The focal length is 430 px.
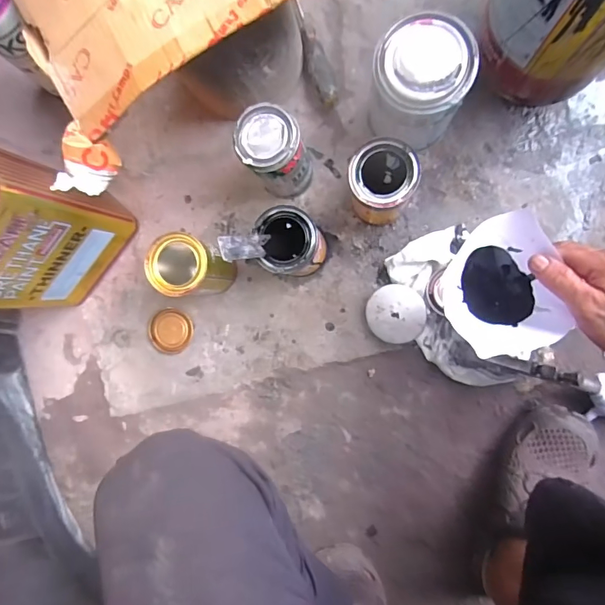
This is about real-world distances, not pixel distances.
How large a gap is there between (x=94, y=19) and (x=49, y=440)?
0.567m

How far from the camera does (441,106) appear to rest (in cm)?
43.6

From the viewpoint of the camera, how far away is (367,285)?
0.581 m

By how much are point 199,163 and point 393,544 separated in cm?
60.6

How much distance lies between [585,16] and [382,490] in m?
0.585

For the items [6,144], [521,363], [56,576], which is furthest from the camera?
[6,144]

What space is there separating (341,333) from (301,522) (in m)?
0.280

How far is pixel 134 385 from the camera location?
63.1cm

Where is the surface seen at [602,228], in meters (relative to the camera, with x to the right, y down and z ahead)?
(0.377, -0.093, 0.536)

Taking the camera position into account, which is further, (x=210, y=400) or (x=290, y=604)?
(x=210, y=400)

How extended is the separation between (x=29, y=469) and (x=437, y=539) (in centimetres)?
55.5

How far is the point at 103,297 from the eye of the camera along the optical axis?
63.7 cm

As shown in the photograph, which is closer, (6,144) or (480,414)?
(480,414)

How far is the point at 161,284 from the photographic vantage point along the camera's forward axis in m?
0.486

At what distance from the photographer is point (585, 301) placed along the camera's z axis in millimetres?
350

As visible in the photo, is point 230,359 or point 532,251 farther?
point 230,359

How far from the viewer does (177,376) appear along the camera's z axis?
2.035ft

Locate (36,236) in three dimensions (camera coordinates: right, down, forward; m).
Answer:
(-0.290, -0.072, 0.465)

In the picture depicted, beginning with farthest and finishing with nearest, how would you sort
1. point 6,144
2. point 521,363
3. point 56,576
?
1. point 6,144
2. point 56,576
3. point 521,363

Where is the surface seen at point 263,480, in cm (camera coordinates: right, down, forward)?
(-3.9, 17.4, 41.6)

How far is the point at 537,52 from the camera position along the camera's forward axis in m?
0.453

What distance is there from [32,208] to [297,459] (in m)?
0.453

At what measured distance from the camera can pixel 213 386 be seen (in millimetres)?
614
